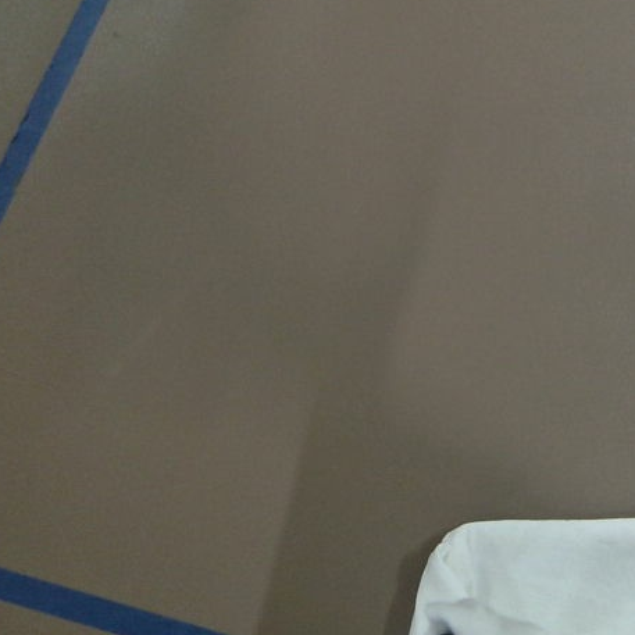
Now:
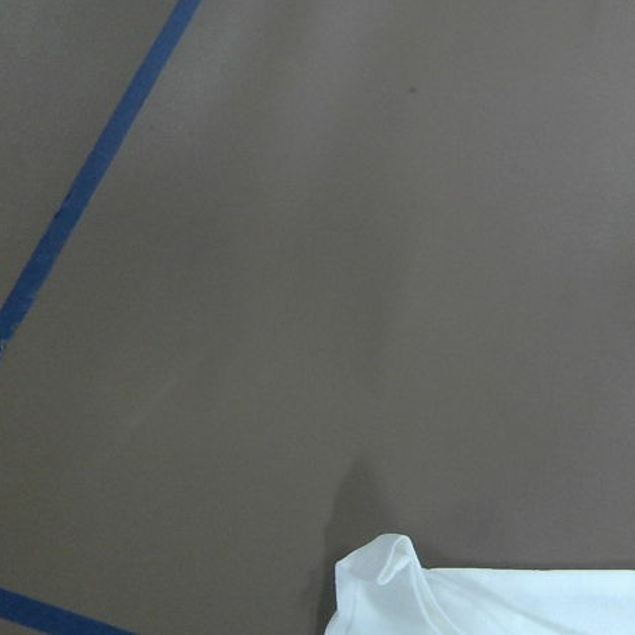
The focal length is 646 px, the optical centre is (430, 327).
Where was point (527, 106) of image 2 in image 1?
out of view
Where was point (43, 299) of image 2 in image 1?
[4, 235]
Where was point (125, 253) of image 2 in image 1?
[94, 179]
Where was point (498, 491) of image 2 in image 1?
[535, 432]
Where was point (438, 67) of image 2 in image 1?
out of view
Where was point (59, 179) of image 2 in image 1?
[13, 99]
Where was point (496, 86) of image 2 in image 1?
out of view
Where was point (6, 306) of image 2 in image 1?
out of view
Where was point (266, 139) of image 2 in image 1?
[248, 42]
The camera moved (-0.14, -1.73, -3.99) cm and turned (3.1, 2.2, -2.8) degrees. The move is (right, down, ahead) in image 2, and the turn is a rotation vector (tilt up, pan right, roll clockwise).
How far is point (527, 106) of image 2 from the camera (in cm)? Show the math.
In image 1: out of view, so can't triangulate
Depth ≈ 34.6 cm
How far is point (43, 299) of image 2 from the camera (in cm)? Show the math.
In image 1: (4, 235)
Lens distortion: small
With the camera's turn undone = (4, 235) rotated by (-3.1, -2.2, 2.8) degrees = (-25, 247)
Shift in x = -25 - 43 = -68 px
Pixels from centre = -25 - 430 = -455 px
Depth = (focal length * move right - pixels from centre * move ahead) / shift = (646 * (-0.14) - (-455) * (-3.99)) / (-68) = (-90.44 - 1815.45) / (-68) = -1905.89 / (-68) = 28.0 cm
